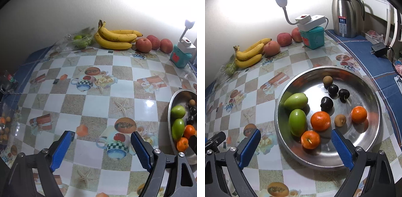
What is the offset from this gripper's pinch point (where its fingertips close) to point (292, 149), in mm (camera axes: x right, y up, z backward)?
(-9, -50, -25)

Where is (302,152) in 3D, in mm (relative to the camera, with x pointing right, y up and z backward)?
(0, -104, -159)

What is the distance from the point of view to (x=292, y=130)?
0.175 meters

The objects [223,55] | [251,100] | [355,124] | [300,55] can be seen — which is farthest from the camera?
[223,55]

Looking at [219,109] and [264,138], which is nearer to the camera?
[264,138]

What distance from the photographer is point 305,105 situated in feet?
0.670

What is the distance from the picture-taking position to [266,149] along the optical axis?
0.601 feet

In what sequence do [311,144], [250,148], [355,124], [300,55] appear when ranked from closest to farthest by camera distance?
[250,148]
[311,144]
[355,124]
[300,55]

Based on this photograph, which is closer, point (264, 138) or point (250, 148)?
point (250, 148)

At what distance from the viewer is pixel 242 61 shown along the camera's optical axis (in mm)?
365

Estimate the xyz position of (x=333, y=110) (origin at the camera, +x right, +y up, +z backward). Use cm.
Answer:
(6.9, -2.7, -20.3)

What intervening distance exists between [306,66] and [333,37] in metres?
0.257

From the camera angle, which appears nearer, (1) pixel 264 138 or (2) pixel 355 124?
(2) pixel 355 124

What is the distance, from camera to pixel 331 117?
196mm

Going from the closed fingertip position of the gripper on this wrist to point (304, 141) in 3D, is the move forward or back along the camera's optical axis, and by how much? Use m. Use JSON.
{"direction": "forward", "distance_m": 0.032}

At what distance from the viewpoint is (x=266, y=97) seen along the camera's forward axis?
0.262 meters

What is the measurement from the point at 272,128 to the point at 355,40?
50.8 centimetres

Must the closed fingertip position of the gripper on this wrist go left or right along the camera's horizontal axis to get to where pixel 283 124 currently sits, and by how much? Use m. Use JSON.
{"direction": "left", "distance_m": 0.032}

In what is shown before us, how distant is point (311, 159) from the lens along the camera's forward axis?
144 millimetres

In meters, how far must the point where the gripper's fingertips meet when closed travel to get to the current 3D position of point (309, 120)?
0.081

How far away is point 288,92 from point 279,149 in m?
0.134

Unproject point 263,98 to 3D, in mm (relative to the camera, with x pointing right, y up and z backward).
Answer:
(-120, 0, -261)

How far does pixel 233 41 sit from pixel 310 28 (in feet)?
1.480

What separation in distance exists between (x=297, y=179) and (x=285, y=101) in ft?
0.582

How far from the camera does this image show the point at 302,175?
0.465ft

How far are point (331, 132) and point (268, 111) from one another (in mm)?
167

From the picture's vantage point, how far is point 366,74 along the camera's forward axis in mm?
234
